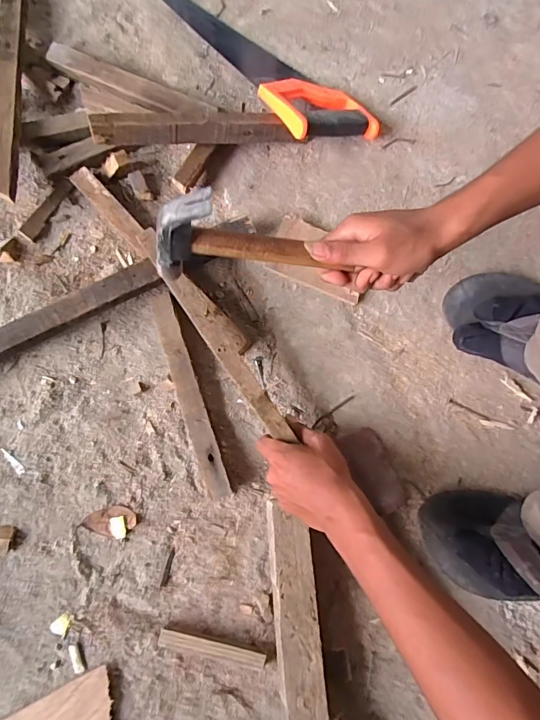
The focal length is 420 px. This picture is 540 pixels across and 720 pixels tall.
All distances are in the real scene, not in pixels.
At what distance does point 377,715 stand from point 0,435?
0.545 m

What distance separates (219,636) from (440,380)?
0.398 m

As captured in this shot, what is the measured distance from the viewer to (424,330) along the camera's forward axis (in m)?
0.542

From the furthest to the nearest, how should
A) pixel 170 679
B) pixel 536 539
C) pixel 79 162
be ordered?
pixel 79 162 → pixel 170 679 → pixel 536 539

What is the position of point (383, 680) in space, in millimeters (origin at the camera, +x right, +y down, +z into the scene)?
(126, 355, 464)

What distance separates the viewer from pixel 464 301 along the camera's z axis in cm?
52.7

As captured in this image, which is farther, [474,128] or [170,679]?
[474,128]

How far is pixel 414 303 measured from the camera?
0.548 meters

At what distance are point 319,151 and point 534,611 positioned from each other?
63.1 centimetres

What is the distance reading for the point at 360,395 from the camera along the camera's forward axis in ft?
1.715

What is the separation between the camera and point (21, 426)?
20.67 inches

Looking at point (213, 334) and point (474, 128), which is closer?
point (213, 334)

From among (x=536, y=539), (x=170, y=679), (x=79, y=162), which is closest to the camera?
(x=536, y=539)

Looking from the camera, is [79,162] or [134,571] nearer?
[134,571]

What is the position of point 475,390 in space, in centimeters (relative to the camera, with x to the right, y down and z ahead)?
(25.7, 3.8, 52.8)

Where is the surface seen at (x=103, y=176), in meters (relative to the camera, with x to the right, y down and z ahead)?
(-0.231, -0.256, 0.589)

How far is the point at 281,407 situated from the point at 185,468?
0.142 m

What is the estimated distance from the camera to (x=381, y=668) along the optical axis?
46.9 cm

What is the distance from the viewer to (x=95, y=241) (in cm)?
58.1

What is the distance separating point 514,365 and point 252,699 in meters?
0.474

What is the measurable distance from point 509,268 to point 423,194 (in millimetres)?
152

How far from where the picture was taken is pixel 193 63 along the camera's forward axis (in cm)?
61.8

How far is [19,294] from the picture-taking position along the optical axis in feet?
1.849
